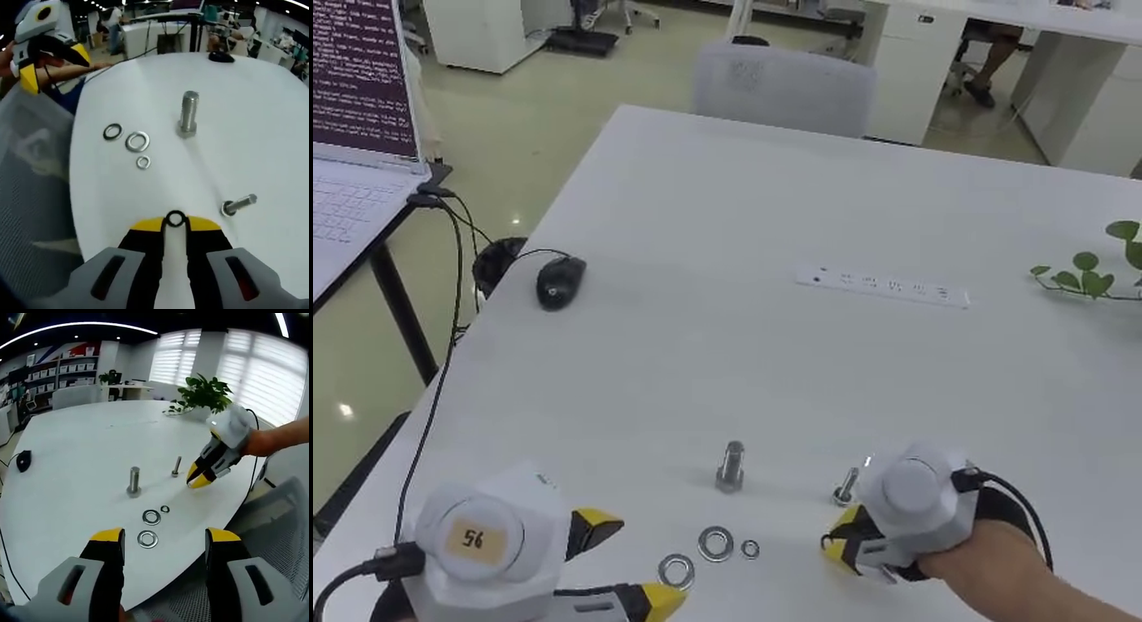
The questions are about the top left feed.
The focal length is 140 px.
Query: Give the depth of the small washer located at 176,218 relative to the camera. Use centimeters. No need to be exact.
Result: 14 centimeters
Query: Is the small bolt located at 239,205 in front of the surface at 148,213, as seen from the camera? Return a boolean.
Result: true
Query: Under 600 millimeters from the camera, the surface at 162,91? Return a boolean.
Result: true
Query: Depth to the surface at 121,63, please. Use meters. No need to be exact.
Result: 0.39 meters
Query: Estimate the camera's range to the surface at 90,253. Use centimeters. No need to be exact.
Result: 12 centimeters
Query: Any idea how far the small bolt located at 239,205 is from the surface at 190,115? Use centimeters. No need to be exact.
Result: 12 centimeters
